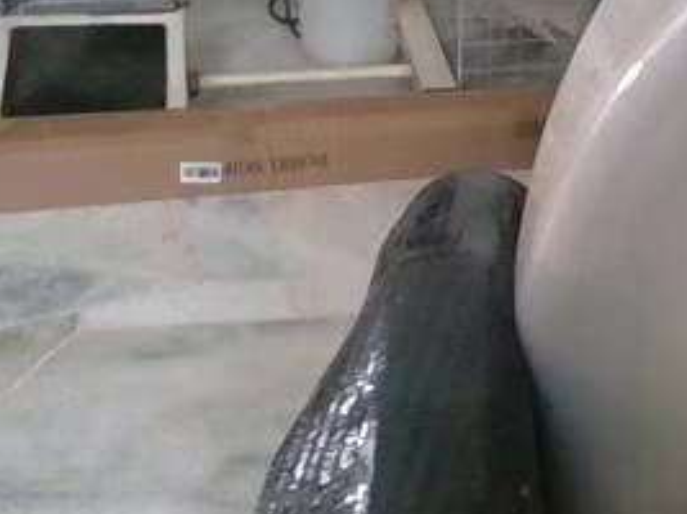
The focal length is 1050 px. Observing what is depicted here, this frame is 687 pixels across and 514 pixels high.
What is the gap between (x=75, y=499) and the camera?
3.131 ft

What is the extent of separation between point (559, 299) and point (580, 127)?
0.42 inches

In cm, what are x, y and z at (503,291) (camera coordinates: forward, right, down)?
(7.1, 1.1, 0.2)

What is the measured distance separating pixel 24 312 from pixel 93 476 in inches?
9.89

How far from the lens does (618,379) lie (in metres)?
0.062

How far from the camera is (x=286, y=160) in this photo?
1.290 metres

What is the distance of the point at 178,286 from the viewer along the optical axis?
117.3cm

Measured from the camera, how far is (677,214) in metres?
0.056

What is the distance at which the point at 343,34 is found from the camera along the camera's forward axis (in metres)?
1.480

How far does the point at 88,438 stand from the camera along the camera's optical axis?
1008mm

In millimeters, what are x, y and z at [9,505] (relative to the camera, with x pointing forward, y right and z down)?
(956, -278, 211)

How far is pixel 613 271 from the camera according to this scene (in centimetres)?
5.8

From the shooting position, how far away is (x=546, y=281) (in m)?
0.062

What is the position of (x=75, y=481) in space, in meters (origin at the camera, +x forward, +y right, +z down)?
(0.969, -0.227, 0.196)
